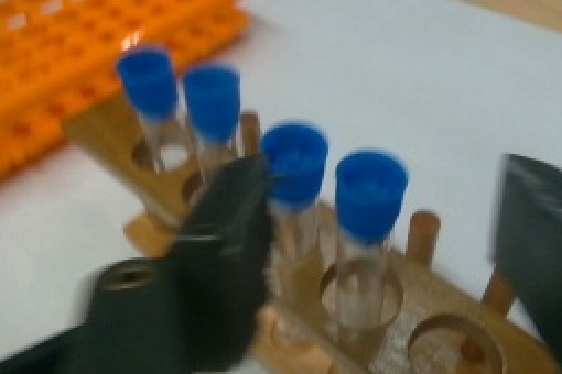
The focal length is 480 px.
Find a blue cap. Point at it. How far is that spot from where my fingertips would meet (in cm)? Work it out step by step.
Where the fingertips would meet: pixel (374, 194), depth ≈ 11.2 cm
Blue cap: pixel (371, 172), depth ≈ 11.0 cm
Forward = object depth − fingertip depth = 11.0 − 11.2 = -0.2 cm
Right of the fingertips ≈ -0.1 cm
Down from the fingertips ≈ -0.5 cm
Total distance = √(forward² + right² + down²) = √((-0.2)² + (-0.1)² + (-0.5)²) = 0.5 cm
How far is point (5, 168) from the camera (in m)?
0.270
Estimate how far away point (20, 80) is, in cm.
26.9
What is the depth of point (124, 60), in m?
0.142
